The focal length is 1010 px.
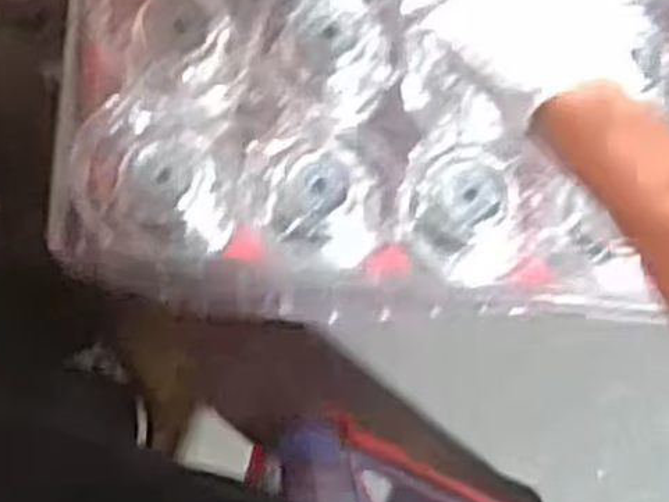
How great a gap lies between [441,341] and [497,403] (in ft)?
0.308

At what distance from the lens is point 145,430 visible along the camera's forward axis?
986 mm

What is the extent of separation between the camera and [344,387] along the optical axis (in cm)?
108.8

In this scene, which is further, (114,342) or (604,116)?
(114,342)

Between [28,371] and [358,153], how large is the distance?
53.8 cm

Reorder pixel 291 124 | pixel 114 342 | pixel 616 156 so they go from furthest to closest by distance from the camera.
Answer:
1. pixel 114 342
2. pixel 291 124
3. pixel 616 156

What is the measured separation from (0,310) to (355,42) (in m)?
0.550

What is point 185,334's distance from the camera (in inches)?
41.80

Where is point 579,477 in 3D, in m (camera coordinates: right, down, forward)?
(0.268, 0.249, 1.112)

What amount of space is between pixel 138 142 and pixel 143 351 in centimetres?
40.8

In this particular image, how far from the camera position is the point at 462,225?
2.307 ft

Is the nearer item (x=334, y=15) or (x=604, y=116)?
(x=604, y=116)

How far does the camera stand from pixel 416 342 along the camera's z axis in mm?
1147

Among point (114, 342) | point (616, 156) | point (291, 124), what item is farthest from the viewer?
point (114, 342)

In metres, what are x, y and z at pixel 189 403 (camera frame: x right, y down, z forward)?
(-0.154, 0.163, 1.074)

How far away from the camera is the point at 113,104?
68.3 centimetres

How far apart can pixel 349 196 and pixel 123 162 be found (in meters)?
0.160

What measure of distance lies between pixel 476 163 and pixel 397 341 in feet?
1.571

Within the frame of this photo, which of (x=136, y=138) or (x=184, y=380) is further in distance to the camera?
(x=184, y=380)

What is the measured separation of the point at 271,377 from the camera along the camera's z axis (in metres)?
1.084

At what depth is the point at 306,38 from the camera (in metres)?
0.729

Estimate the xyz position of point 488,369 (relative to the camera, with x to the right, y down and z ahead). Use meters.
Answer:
(0.172, 0.132, 1.134)

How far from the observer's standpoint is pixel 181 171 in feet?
2.312
